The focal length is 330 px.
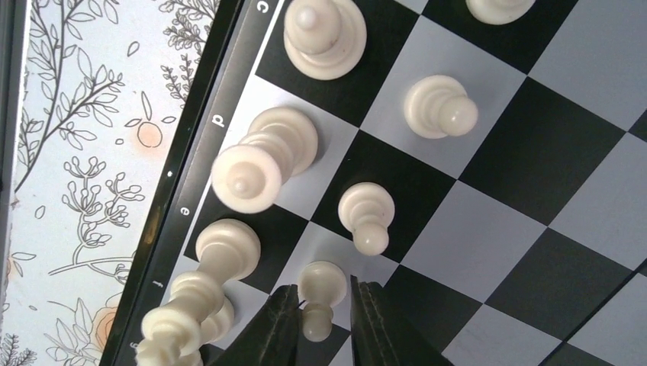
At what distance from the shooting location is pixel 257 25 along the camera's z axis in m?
0.08

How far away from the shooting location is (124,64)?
10.5 centimetres

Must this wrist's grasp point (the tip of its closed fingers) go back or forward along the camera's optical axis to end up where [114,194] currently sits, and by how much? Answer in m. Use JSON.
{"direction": "forward", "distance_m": 0.025}

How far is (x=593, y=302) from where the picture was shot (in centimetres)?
10.3

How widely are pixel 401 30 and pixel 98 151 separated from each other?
4.29 inches

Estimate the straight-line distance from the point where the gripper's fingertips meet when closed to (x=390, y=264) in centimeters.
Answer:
2.2

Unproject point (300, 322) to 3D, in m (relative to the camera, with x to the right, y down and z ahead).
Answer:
(-0.007, 0.038, 0.092)

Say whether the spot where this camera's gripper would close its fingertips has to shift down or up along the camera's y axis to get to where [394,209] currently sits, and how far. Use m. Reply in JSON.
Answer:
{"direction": "up", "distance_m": 0.027}

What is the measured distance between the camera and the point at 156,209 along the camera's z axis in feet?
0.34

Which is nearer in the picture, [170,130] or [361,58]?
[361,58]

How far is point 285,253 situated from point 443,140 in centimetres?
5.8

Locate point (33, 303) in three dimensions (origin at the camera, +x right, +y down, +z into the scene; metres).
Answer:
(-0.127, 0.051, 0.141)

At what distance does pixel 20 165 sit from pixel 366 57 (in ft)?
0.43

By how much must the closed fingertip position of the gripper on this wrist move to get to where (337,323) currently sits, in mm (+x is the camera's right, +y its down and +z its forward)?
(2, 14, 17)

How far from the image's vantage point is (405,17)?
3.15 inches

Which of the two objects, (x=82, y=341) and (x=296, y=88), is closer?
(x=296, y=88)

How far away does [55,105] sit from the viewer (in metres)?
0.11

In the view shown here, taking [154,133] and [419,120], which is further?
[154,133]

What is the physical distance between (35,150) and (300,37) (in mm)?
120

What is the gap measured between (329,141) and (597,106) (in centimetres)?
7.0

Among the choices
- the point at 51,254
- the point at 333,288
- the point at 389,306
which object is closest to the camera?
the point at 389,306

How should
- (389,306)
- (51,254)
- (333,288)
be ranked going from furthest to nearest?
(51,254), (333,288), (389,306)

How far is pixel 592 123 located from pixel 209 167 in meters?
0.11

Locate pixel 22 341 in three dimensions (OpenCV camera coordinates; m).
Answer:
(-0.139, 0.072, 0.149)

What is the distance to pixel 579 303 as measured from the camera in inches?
4.08

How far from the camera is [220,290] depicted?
8.1 cm

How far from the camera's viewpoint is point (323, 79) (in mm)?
86
